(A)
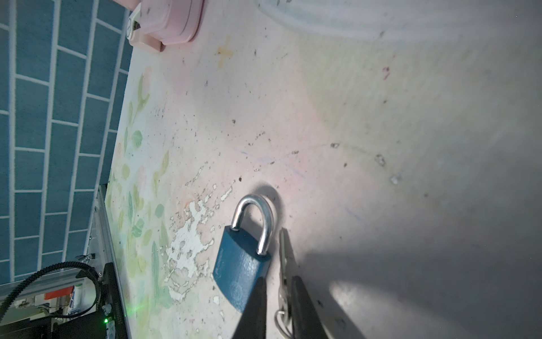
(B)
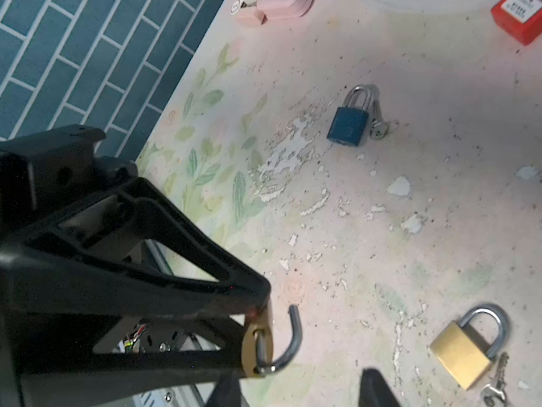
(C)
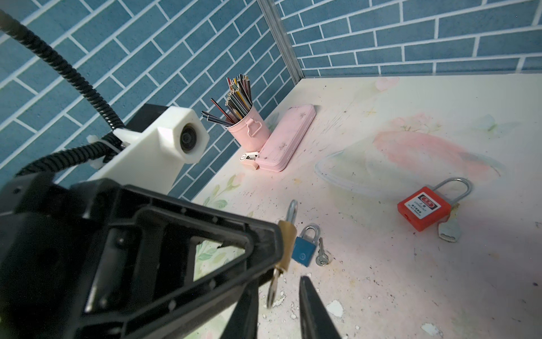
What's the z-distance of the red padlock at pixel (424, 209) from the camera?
Approx. 25.4 cm.
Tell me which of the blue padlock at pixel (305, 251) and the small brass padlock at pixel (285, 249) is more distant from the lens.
The blue padlock.
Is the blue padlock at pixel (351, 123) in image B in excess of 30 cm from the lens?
Yep.
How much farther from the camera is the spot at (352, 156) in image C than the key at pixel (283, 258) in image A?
28.0 cm.
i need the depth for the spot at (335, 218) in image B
Approx. 38.5 cm.
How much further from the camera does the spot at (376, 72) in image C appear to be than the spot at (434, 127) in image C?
Approx. 19.1 cm.
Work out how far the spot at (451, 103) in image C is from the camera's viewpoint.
Approx. 34.4 cm.
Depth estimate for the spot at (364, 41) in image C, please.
Approx. 48.7 cm.
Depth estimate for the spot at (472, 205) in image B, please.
Approx. 29.8 cm.
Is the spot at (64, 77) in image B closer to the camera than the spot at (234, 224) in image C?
Nope.
